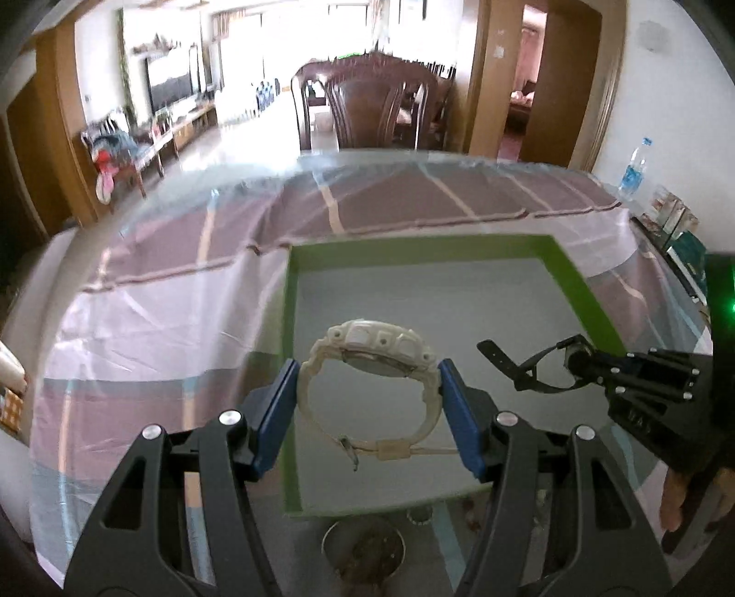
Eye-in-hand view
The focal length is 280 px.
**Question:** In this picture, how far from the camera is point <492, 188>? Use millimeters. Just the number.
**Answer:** 470

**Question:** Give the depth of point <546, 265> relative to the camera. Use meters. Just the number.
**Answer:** 0.272

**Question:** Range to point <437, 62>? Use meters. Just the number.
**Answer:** 2.040

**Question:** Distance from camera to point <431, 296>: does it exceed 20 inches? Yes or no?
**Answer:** No

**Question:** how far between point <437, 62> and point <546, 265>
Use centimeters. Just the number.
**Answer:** 288.7

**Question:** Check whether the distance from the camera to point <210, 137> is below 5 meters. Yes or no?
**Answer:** Yes

